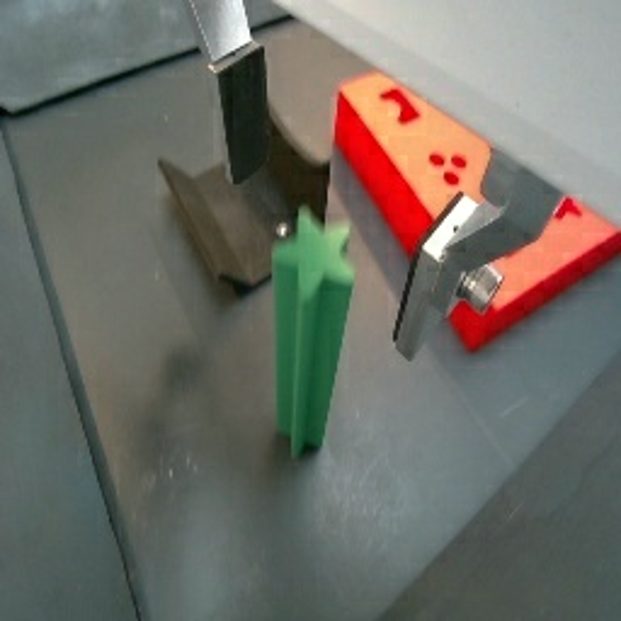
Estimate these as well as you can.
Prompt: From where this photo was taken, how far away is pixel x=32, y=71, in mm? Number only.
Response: 419

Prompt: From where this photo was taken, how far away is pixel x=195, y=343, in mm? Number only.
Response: 309

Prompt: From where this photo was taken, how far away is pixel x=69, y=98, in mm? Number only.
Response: 435

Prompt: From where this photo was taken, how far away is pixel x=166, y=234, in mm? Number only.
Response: 356

